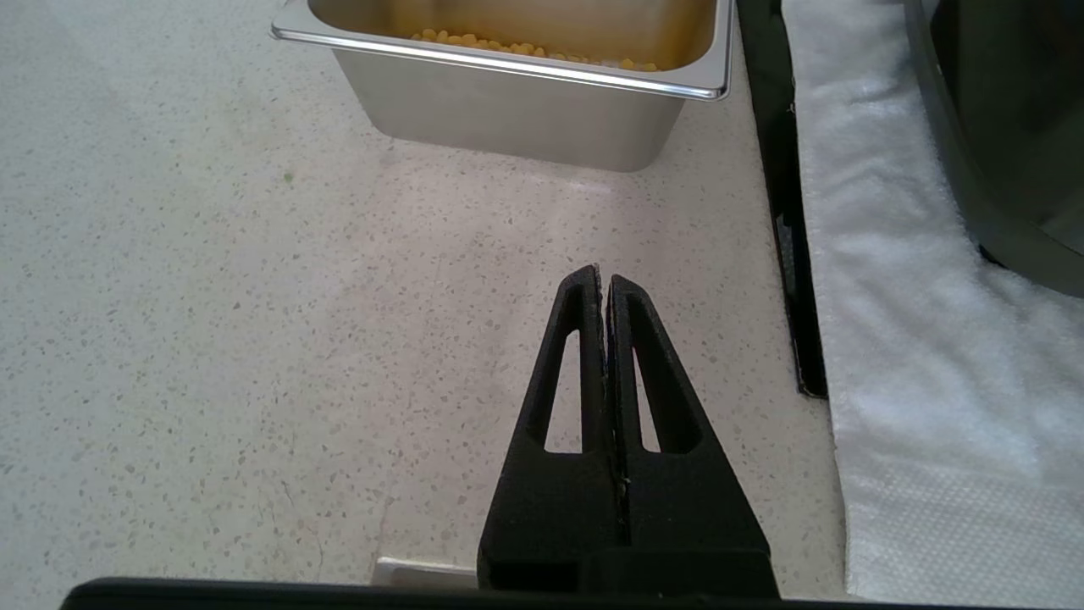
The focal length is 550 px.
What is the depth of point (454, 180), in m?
0.322
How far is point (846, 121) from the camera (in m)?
0.332
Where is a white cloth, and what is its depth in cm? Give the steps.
Pixel: (915, 339)
Endpoints: (818, 317), (1054, 290)
Span in pixels = √((1054 − 818)² + (317 − 290)²) = 238 px
Real span ≈ 12.6 cm
Distance = focal length × real span ÷ span in pixels = 550 × 12.6 ÷ 238 = 29.1 cm
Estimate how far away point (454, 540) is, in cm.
24.1
